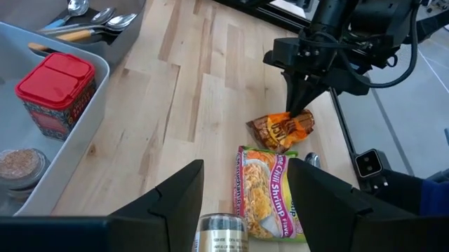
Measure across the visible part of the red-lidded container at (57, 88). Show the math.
Physical span ≈ 8.3 cm
Edge pixels: (35, 122), (75, 57)
Span in the image = √((75 - 35)² + (122 - 57)²) = 76 px
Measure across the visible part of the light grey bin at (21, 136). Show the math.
Physical span ≈ 18.1 cm
Edge pixels: (54, 40), (54, 206)
Span in the image = 206 - 40 = 166 px
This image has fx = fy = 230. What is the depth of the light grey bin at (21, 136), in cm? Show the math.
Distance = focal length · physical span / span in the image = 230 · 18.1 / 166 = 25.1 cm
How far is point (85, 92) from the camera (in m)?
0.249
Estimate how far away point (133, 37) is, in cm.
39.3
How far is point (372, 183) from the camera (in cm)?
40.3
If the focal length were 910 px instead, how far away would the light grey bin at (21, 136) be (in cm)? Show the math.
Distance = focal length · physical span / span in the image = 910 · 18.1 / 166 = 99.2 cm
